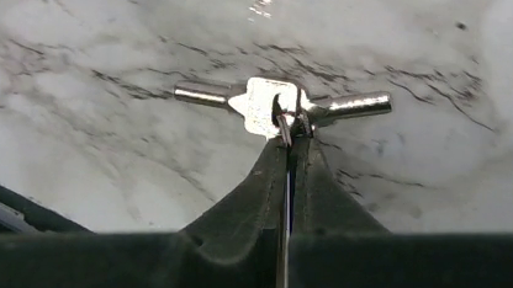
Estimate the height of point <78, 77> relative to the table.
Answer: 0 cm.
